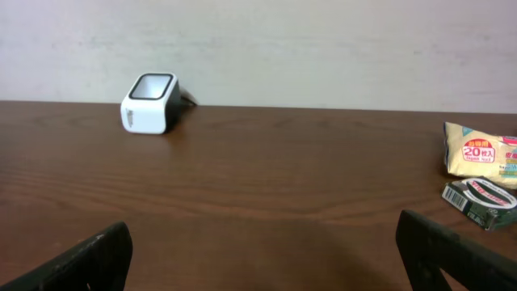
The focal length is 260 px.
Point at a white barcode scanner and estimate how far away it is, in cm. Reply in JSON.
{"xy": [151, 103], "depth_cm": 48.4}
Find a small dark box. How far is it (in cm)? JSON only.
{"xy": [482, 199], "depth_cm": 31.6}
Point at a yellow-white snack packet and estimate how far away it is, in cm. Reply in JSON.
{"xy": [481, 151], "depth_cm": 36.8}
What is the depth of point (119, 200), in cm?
35.1
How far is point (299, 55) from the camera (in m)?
0.562
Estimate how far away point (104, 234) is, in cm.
8.1
